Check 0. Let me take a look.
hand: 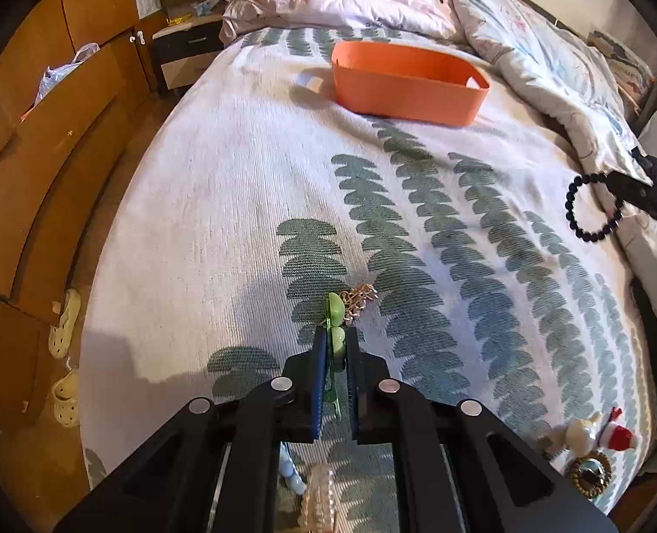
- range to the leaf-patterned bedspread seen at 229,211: 20.3 cm
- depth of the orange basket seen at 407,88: 23.7 cm
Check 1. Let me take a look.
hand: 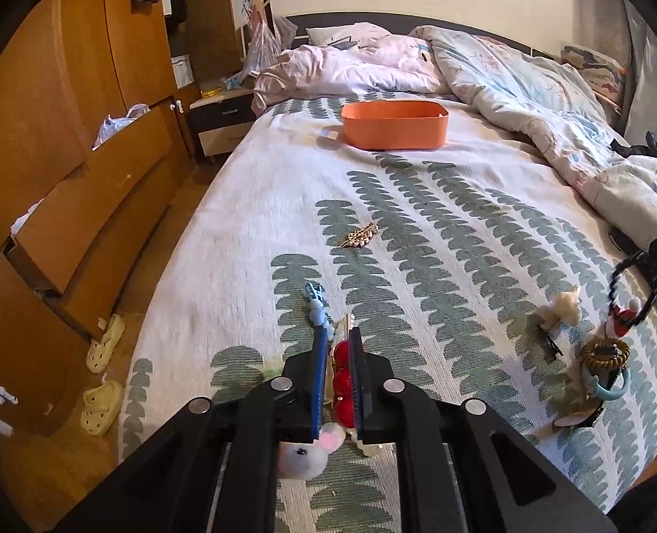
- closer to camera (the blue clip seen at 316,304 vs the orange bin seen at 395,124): the blue clip
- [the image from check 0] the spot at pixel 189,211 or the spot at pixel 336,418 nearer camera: the spot at pixel 336,418
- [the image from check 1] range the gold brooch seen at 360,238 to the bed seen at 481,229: 14.5 cm
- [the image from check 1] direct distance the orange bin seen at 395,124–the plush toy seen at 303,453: 45.9 cm
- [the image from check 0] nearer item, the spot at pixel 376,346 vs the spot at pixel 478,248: the spot at pixel 376,346
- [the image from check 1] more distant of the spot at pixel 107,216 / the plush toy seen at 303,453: the spot at pixel 107,216
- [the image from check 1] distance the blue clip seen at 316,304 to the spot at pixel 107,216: 80.9 cm
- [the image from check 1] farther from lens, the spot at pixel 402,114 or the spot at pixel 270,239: the spot at pixel 402,114
